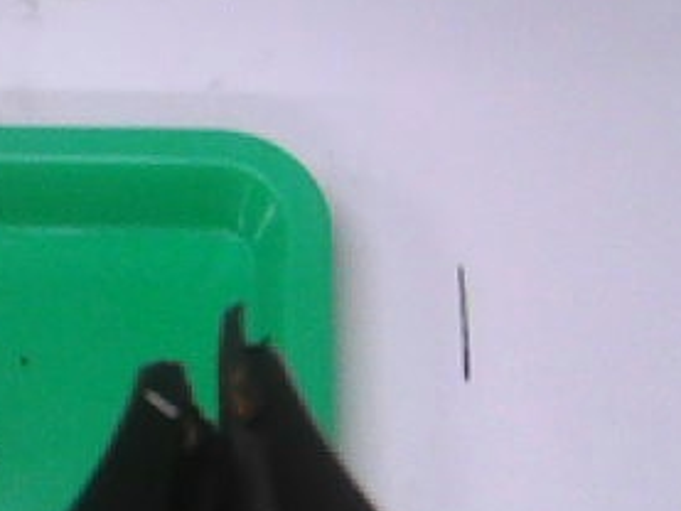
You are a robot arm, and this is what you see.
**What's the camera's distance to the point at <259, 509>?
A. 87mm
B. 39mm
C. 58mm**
A

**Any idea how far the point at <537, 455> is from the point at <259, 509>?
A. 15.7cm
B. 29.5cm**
B

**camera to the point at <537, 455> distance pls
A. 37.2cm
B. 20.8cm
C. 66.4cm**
A

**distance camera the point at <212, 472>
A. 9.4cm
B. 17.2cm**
A

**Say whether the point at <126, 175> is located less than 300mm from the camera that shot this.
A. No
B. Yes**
A

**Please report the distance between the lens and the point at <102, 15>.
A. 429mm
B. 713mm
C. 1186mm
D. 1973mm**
A

